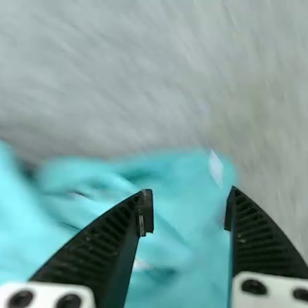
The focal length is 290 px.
From this vantage point, how far off is point (56, 210)?
Answer: 21.1 cm
From this vantage point, how far off is point (96, 48)?
Answer: 21.8 cm
From this vantage point, how far off is point (262, 194)?
Answer: 24.2 cm
From this vantage point, how far off is point (278, 86)?
Answer: 24.5 cm
From this vantage point, how far off is point (249, 206)?
Answer: 11.5 cm
From this vantage point, how far off is point (286, 161)?
Answer: 24.6 cm
